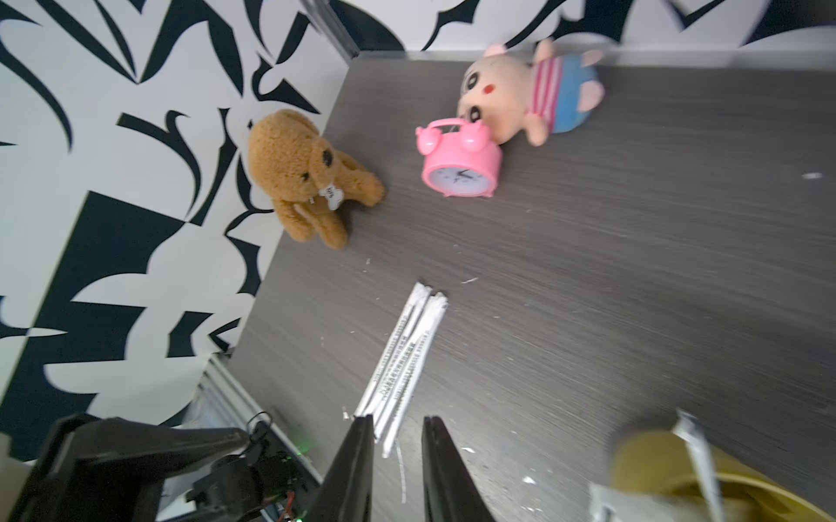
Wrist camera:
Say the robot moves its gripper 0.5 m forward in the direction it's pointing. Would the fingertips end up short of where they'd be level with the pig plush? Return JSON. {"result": false}
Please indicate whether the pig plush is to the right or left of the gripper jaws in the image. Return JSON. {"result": "right"}
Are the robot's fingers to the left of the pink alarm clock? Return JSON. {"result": true}
